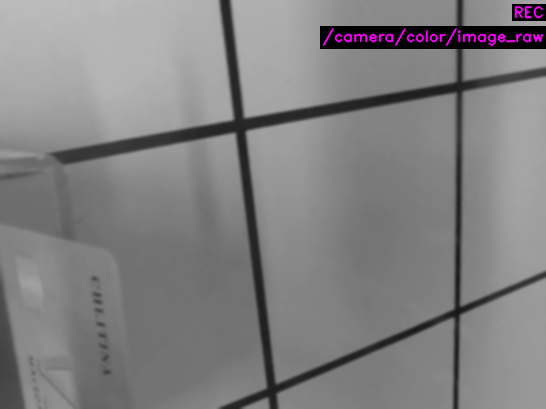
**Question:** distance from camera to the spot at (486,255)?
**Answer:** 10.0 inches

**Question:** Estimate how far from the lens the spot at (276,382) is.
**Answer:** 7.9 inches

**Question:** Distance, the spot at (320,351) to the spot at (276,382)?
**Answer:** 0.9 inches

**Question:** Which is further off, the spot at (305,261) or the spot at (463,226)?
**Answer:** The spot at (463,226)

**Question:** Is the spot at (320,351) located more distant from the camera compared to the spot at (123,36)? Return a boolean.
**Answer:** True

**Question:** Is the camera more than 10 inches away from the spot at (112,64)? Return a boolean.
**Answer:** False

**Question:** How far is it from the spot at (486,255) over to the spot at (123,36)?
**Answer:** 7.4 inches

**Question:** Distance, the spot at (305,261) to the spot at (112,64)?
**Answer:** 3.7 inches

